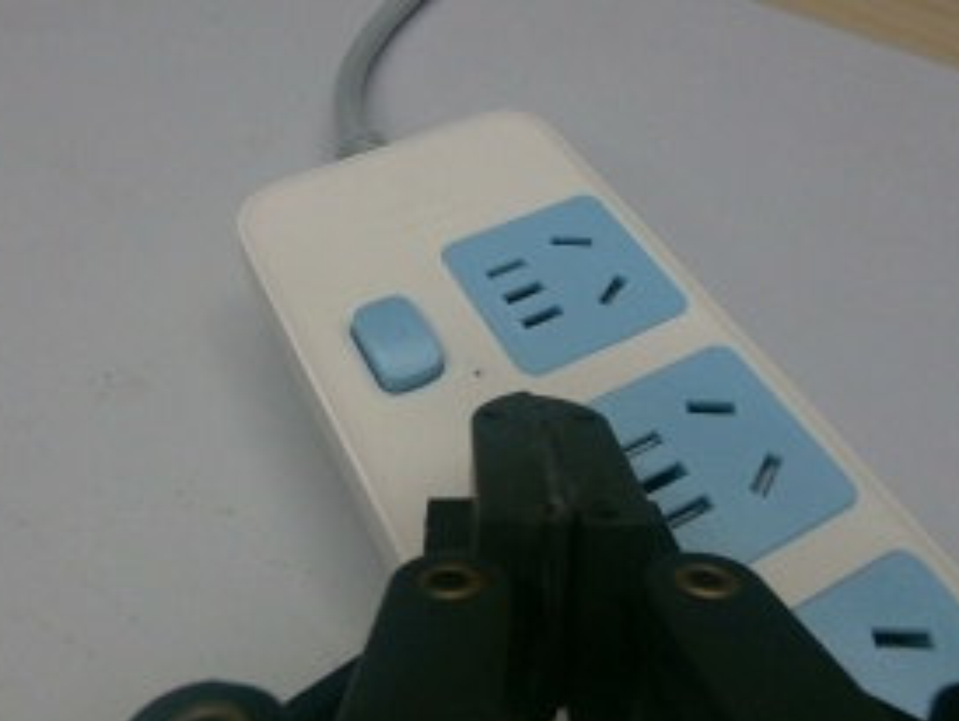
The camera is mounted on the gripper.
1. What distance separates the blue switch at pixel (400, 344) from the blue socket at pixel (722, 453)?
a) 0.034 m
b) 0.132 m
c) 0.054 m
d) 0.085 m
c
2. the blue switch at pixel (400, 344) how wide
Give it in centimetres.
1.2 cm.
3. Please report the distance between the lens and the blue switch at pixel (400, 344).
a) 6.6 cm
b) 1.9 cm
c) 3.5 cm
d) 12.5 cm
d
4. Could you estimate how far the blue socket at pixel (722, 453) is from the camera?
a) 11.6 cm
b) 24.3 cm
a
